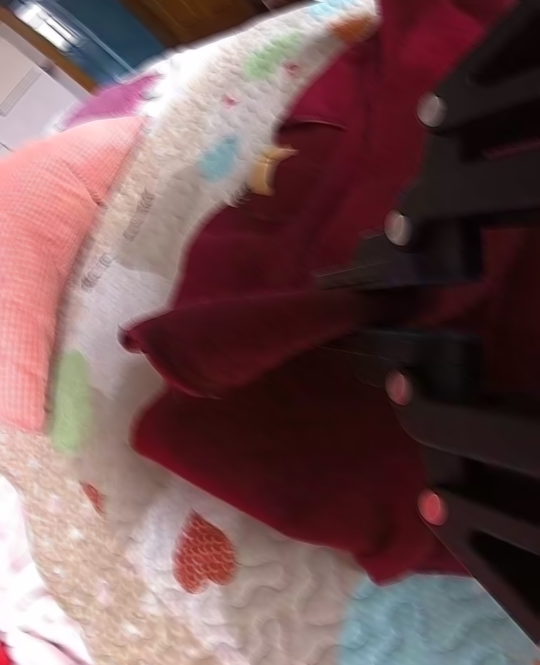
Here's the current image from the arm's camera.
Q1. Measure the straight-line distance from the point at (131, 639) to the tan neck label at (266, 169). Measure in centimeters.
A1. 33.3 cm

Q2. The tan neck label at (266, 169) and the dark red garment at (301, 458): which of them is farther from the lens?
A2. the tan neck label

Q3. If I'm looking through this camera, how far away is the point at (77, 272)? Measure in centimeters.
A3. 38.2 cm

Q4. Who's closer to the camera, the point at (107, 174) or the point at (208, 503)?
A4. the point at (208, 503)

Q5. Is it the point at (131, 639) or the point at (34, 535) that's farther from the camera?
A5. the point at (34, 535)

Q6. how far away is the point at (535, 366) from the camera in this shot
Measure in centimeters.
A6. 12.1 cm

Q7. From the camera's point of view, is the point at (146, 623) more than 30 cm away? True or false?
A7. false

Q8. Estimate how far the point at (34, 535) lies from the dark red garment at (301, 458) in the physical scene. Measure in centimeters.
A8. 26.9 cm

